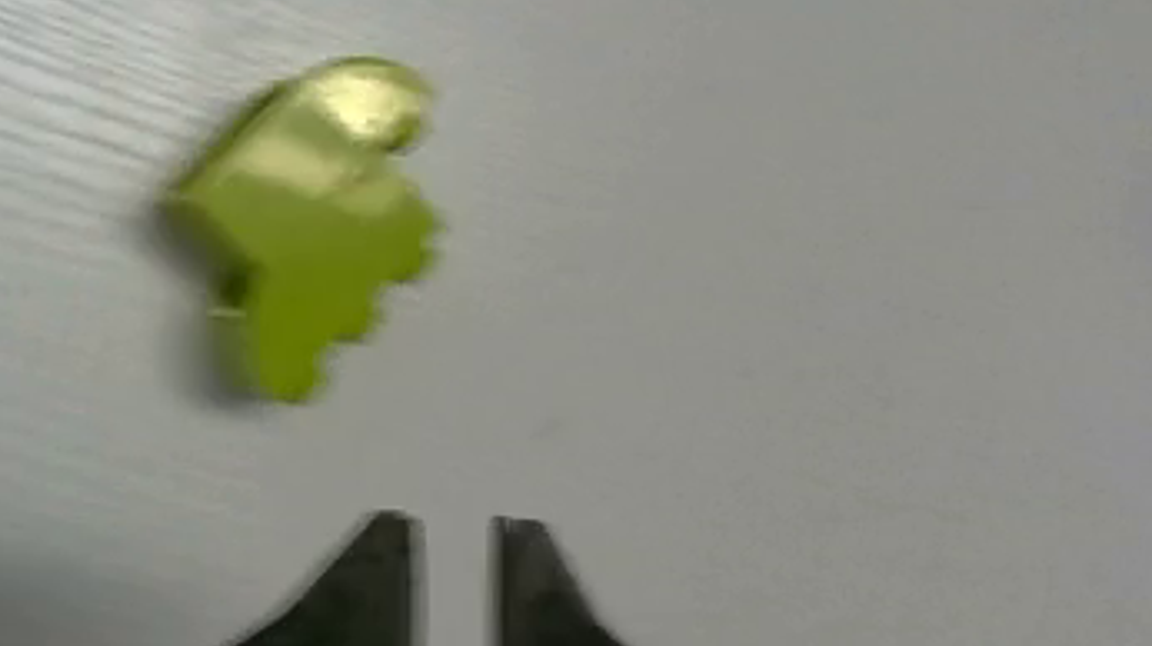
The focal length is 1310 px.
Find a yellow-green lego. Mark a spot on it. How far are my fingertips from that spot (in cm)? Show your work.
Where the fingertips would meet: at (454, 546), depth ≈ 14.9 cm
Yellow-green lego: at (301, 204), depth ≈ 23.8 cm
Ahead = object depth − fingertip depth = 23.8 − 14.9 = 8.9 cm
Right of the fingertips ≈ -3.1 cm
Down from the fingertips ≈ -5.2 cm
Distance = √(ahead² + right² + down²) = √(8.9² + (-3.1)² + (-5.2)²) = 10.8 cm
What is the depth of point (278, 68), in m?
0.27
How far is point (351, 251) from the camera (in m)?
0.24
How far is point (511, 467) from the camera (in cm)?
29.6
